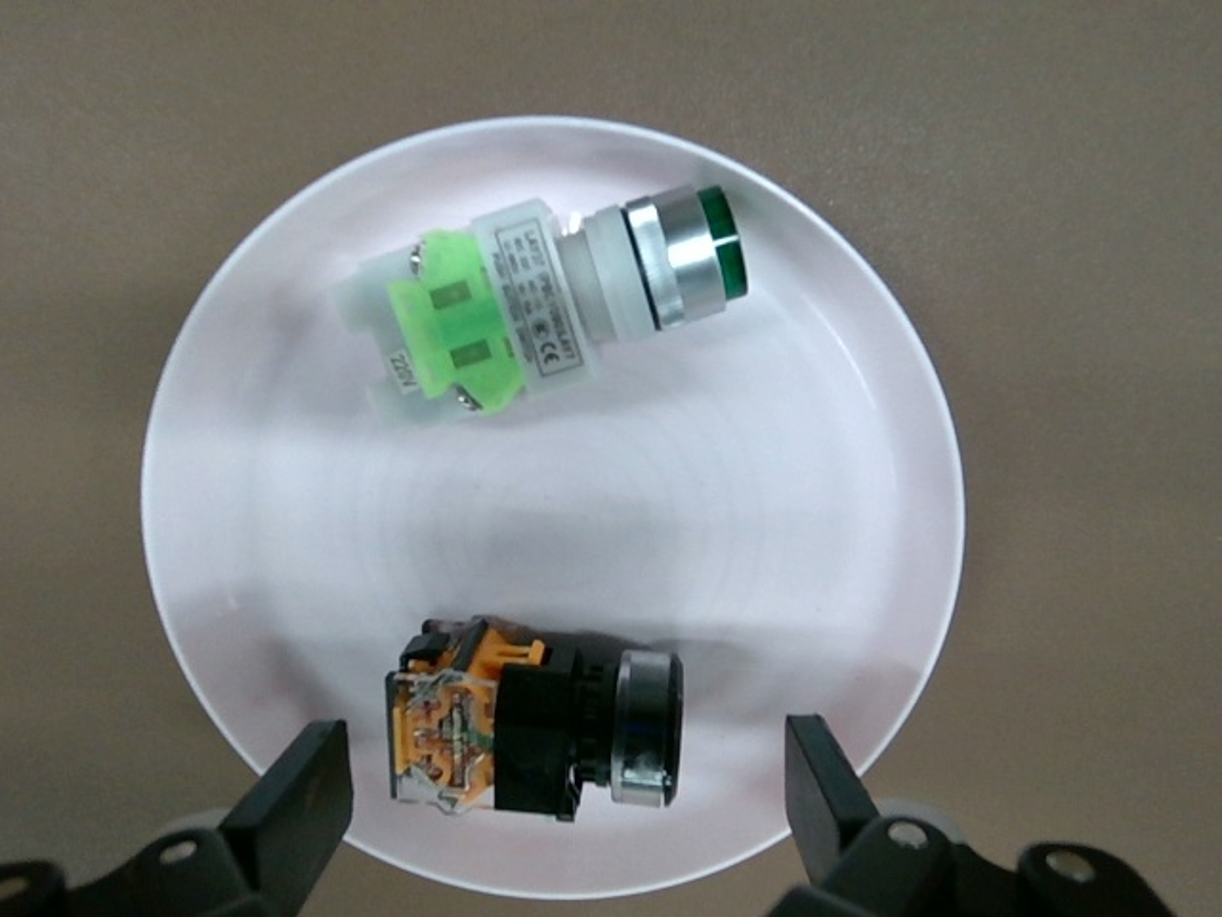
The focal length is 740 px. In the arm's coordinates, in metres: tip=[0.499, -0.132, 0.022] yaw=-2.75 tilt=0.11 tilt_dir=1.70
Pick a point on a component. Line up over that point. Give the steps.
Component: at (506, 717)
Where the gripper would land: (566, 730)
Error right in the picture ≈ -0.013 m
Error up in the picture ≈ 0.003 m
Picture right, in the arm's axes = (cos(yaw), sin(yaw)) = (cos(-2.75), sin(-2.75)) = (-0.924, -0.382)
Picture up, in the arm's axes = (-sin(yaw), cos(yaw)) = (0.382, -0.924)
Move = error right × picture right + error up × picture up = -0.013 × (-0.924, -0.382) + 0.003 × (0.382, -0.924) = (0.013, 0.002) m
New position = tip + move = (0.499, -0.132) + (0.013, 0.002) = (0.512, -0.130) m
Distance to move = √(0.013² + 0.002²) = 0.013 m
Lined up before the move (within 0.02 m)? 0.013 < 0.02, so yes
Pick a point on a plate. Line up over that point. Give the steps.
Plate: at (739, 505)
Where the gripper would land: (566, 730)
Error right in the picture ≈ 0.041 m
Error up in the picture ≈ 0.045 m
Picture right, in the arm's axes = (cos(yaw), sin(yaw)) = (cos(-2.75), sin(-2.75)) = (-0.924, -0.382)
Picture up, in the arm's axes = (-sin(yaw), cos(yaw)) = (0.382, -0.924)
Move = error right × picture right + error up × picture up = 0.041 × (-0.924, -0.382) + 0.045 × (0.382, -0.924) = (-0.021, -0.057) m
New position = tip + move = (0.499, -0.132) + (-0.021, -0.057) = (0.478, -0.189) m
Distance to move = √((-0.021)² + (-0.057)²) = 0.061 m
Lined up before the move (within 0.02 m)? 0.061 ≥ 0.02, so no
